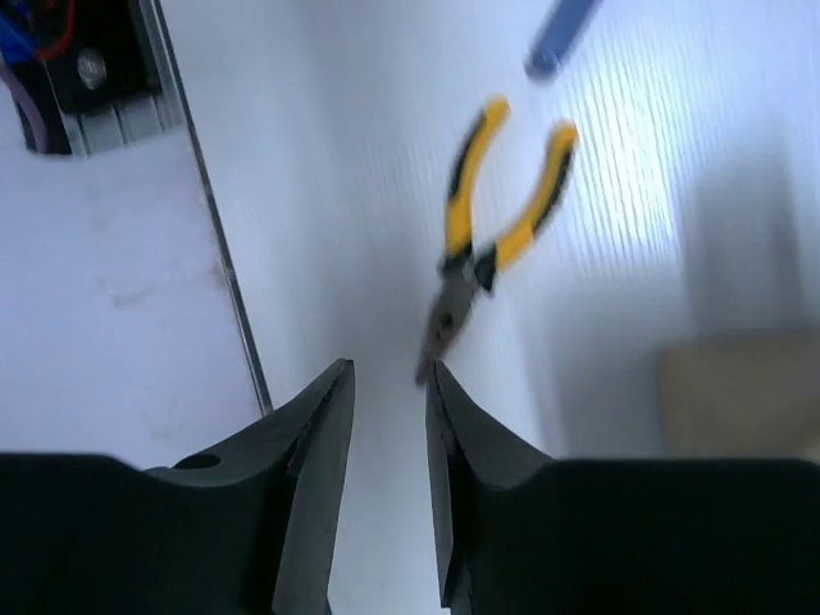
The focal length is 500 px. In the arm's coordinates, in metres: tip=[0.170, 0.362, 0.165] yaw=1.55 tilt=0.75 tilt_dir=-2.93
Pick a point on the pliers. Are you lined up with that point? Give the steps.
Pliers: pixel (468, 274)
Going straight down, the gripper lands at: (451, 304)
Error right in the picture ≈ 0.010 m
Error up in the picture ≈ 0.018 m
Picture right, in the arm's axes = (cos(yaw), sin(yaw)) = (cos(1.55), sin(1.55)) = (0.021, 1.000)
Picture up, in the arm's axes = (-sin(yaw), cos(yaw)) = (-1.000, 0.021)
Move = error right · picture right + error up · picture up = 0.010 · (0.021, 1.000) + 0.018 · (-1.000, 0.021) = (-0.018, 0.010) m
New position = tip + move = (0.170, 0.362) + (-0.018, 0.010) = (0.152, 0.372) m
Distance to move = √((-0.018)² + 0.010²) = 0.021 m
Lined up (within 0.02 m)? 0.021 ≥ 0.02, so no
